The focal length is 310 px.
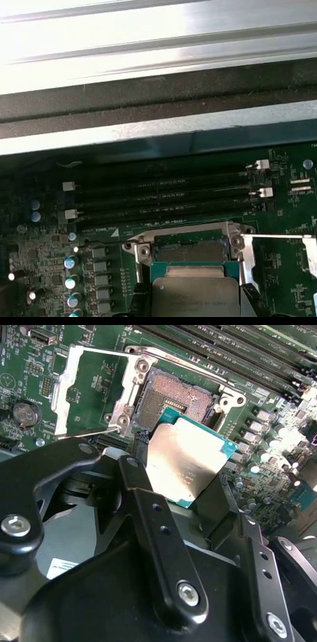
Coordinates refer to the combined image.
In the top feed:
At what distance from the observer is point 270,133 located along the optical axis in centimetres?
20.0

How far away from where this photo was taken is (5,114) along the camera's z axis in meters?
0.098

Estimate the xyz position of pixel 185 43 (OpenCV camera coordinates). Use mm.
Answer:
(24, -99, 272)

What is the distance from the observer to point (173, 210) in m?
0.237

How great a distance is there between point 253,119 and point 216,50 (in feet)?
0.641

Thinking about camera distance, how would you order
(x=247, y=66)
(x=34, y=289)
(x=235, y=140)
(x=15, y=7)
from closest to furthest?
(x=247, y=66), (x=235, y=140), (x=34, y=289), (x=15, y=7)

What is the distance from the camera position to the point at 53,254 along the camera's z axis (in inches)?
9.54

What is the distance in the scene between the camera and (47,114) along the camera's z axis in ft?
0.320

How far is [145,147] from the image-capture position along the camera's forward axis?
0.226 meters

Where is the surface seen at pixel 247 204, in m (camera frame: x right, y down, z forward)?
(0.068, 0.035, 0.232)

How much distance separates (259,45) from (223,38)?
31 millimetres

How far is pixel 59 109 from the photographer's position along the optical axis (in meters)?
0.097

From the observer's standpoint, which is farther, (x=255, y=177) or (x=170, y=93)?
(x=255, y=177)

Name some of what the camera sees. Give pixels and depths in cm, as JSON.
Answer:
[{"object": "cpu cover", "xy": [283, 267], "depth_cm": 22.8}]

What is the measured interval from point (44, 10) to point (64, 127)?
23.4 centimetres

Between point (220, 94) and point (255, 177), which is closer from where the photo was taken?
point (220, 94)

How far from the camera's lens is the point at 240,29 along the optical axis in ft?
0.884

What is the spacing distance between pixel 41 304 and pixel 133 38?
0.231 m
